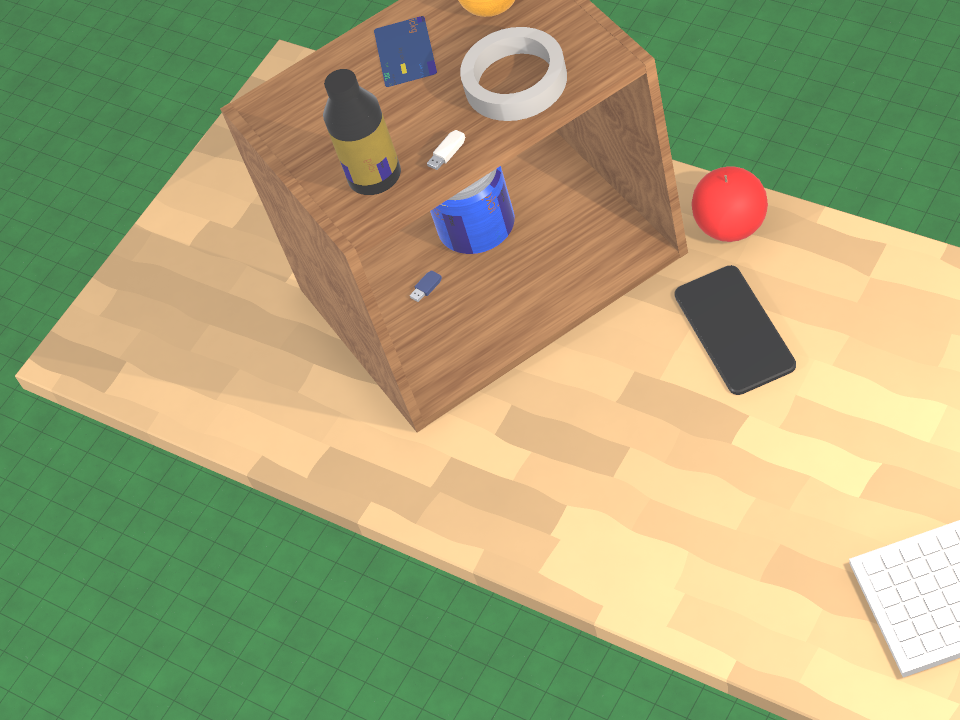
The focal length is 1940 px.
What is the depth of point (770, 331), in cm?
205.0
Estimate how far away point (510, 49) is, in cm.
193.0
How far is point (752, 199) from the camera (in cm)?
208.5
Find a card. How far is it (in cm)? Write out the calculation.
Position in the image: (405, 51)
Edges: (379, 57), (430, 45)
Apparent size = √((430 − 379)² + (57 − 45)²) = 52 px
Actual size ≈ 5.3 cm
Distance = focal length × actual size / apparent size = 1940 × 5.3 / 52 = 197.7 cm
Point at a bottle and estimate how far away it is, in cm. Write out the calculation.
Position in the image: (359, 135)
Edges: (332, 141), (384, 121)
Apparent size = √((384 − 332)² + (141 − 121)²) = 56 px
Actual size ≈ 5.2 cm
Distance = focal length × actual size / apparent size = 1940 × 5.2 / 56 = 180.1 cm
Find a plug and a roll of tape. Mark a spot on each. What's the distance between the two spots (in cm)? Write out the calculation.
Plug: at (446, 149), depth ≈ 186.6 cm
Roll of tape: at (519, 100), depth ≈ 186.5 cm
Difference across the image ≈ 8.5 cm
Depth difference = 186.6 − 186.5 = 0.1 cm
Distance = √(difference across the image² + depth difference²) = √(8.5² + 0.1²) = 8.5 cm
